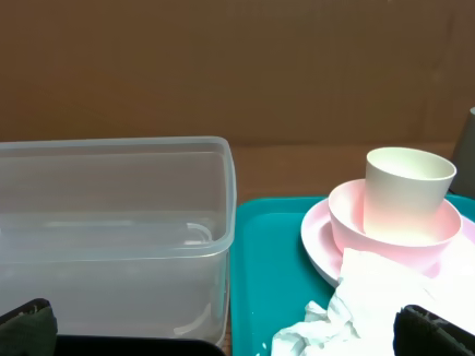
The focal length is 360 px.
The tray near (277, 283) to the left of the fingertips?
No
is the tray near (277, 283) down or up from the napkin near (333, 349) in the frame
Up
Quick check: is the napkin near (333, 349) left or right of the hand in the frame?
Right
